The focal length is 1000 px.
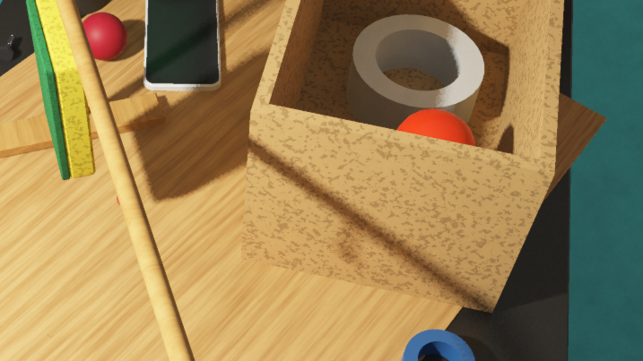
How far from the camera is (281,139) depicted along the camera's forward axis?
26.21 inches

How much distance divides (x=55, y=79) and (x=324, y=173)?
0.620 ft

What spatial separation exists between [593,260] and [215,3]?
92.2 cm

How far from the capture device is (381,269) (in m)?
0.757

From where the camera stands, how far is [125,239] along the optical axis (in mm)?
782

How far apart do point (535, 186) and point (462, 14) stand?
0.316 metres

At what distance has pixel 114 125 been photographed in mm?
562

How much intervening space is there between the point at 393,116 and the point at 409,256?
156mm

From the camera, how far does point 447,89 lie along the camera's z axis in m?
0.851

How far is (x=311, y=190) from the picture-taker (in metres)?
0.701

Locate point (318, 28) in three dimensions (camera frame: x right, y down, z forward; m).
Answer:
(-0.003, -0.145, 0.954)

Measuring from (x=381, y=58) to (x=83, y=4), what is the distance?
282 mm

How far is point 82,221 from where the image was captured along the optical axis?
2.588 ft

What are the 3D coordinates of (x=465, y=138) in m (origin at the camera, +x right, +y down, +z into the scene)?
(0.105, -0.031, 0.732)

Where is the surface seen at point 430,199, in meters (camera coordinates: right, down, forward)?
(0.075, 0.013, 0.684)

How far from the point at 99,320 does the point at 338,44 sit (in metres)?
0.360

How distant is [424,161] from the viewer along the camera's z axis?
65.6cm

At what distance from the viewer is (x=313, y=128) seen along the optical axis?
2.139 ft
